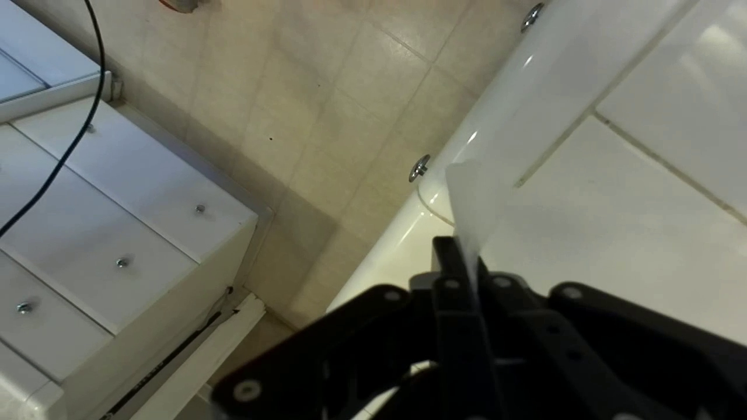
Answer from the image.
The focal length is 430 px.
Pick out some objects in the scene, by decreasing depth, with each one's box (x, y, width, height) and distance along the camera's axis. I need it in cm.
white drawer cabinet: [12, 98, 240, 164], 146.5 cm
white drawer cabinet: [0, 126, 196, 208], 121.5 cm
white drawer cabinet: [0, 253, 111, 128], 104.5 cm

